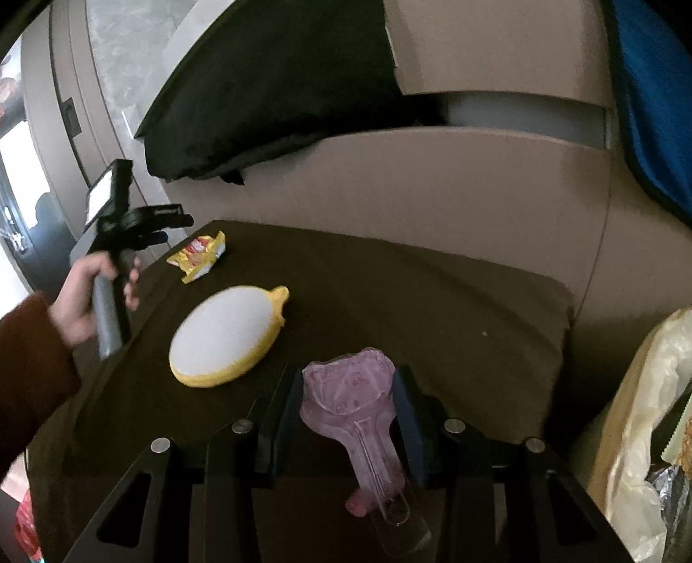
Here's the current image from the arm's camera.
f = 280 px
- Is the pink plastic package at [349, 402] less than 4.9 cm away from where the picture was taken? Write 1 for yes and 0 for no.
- 0
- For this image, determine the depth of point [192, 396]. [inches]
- 7.0 in.
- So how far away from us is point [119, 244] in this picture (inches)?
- 8.4 in.
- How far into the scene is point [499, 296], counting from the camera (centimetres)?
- 18.5 cm.
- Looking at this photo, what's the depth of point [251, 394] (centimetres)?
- 17.0 cm.
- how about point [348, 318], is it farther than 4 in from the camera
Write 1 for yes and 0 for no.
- 1
